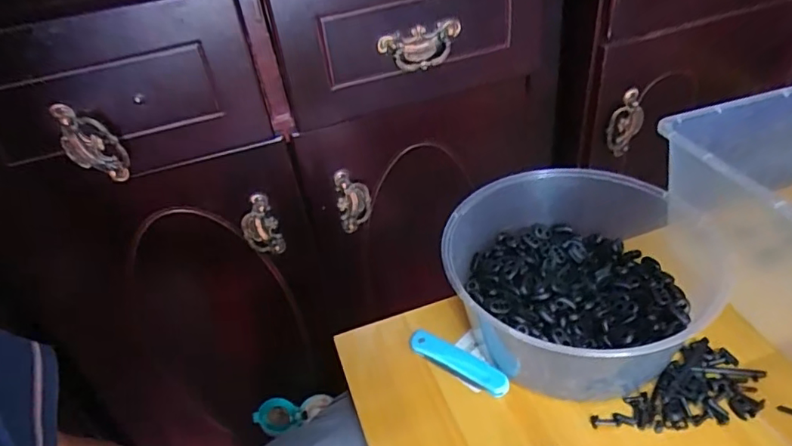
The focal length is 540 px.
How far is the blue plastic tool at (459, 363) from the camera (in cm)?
49.1
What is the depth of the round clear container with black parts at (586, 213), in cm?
49.5
